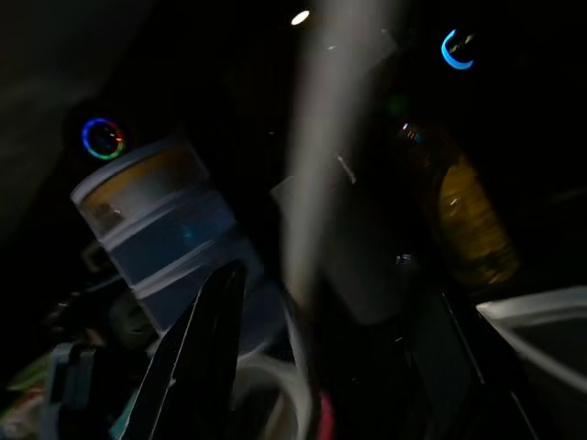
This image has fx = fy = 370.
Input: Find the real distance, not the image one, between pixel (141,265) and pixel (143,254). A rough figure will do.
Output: Straight line: 2 centimetres.
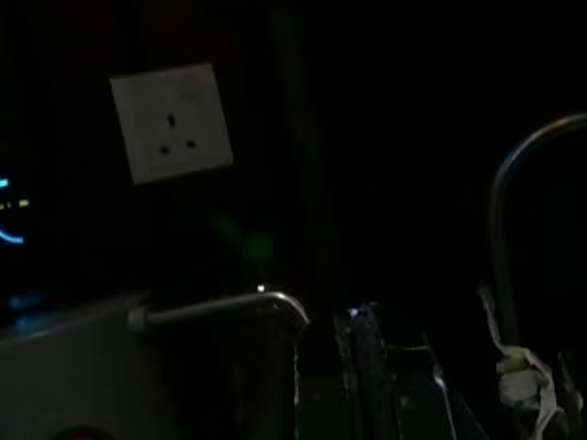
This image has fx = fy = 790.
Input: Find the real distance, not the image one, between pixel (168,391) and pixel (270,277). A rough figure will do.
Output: Straight line: 12 centimetres.
